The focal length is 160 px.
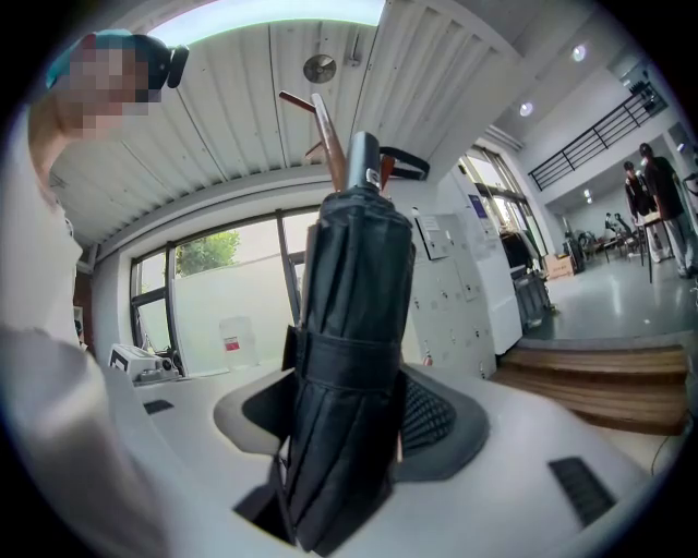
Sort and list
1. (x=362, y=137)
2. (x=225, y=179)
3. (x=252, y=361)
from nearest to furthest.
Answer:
(x=362, y=137) → (x=252, y=361) → (x=225, y=179)

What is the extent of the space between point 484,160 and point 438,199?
3.26 meters

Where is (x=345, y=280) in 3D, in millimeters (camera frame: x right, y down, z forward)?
(-2, 0, 62)

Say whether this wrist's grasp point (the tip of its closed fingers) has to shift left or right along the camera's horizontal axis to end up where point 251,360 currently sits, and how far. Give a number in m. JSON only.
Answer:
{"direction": "left", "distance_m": 0.789}

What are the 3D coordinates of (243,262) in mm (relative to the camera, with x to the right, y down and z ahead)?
(-1304, -217, 1806)

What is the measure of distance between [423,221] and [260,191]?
182.2cm

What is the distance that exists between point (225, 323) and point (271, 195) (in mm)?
1448

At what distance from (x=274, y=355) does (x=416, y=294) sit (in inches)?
63.65

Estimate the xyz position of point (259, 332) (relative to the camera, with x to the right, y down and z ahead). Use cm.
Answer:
(-103.6, 60.3, 168.3)

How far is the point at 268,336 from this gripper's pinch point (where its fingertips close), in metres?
1.92

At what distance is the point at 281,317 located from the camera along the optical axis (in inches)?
69.18

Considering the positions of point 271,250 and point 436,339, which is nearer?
point 436,339

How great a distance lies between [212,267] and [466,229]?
10.204 ft

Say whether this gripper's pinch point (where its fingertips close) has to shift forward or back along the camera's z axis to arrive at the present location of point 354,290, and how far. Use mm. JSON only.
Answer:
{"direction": "back", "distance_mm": 45}

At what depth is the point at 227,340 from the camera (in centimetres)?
109.4

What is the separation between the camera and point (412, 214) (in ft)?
4.68

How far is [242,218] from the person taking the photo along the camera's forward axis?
187.0cm

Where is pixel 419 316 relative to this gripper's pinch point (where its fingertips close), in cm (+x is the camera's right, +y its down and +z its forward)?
(55.4, 24.0, 113.4)

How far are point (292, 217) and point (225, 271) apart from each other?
1.10 meters

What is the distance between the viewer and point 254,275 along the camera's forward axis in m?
1.80

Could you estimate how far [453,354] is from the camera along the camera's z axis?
4.089 feet

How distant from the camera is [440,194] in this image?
2.11 meters

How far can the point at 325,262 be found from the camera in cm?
6.5

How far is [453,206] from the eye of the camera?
2110 millimetres

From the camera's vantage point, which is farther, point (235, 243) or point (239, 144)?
point (235, 243)

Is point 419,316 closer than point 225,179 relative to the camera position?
Yes

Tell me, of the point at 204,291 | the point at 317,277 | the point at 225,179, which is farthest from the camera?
the point at 204,291
